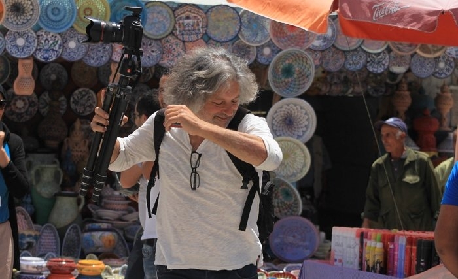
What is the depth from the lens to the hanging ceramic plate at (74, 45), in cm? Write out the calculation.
Edges: (72, 28), (72, 62)
Actual size parallel to the image plane ≈ 27.7 cm
Apparent size = 62 − 28 = 34 px
Focal length ≈ 1580 px
Depth = focal length × actual size / apparent size = 1580 × 27.7 / 34 = 1287.2 cm
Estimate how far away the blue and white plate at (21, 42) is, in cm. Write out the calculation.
Edges: (5, 43), (37, 43)
Actual size parallel to the image plane ≈ 26.0 cm
Apparent size = 37 − 5 = 32 px
Depth = focal length × actual size / apparent size = 1580 × 26.0 / 32 = 1283.8 cm
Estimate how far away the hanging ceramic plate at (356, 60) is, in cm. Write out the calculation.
Edges: (356, 48), (356, 71)
Actual size parallel to the image plane ≈ 20.0 cm
Apparent size = 71 − 48 = 23 px
Depth = focal length × actual size / apparent size = 1580 × 20.0 / 23 = 1373.9 cm
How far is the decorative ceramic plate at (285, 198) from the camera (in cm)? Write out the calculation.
Edges: (280, 177), (280, 218)
Actual size parallel to the image plane ≈ 35.5 cm
Apparent size = 218 − 177 = 41 px
Depth = focal length × actual size / apparent size = 1580 × 35.5 / 41 = 1368.0 cm
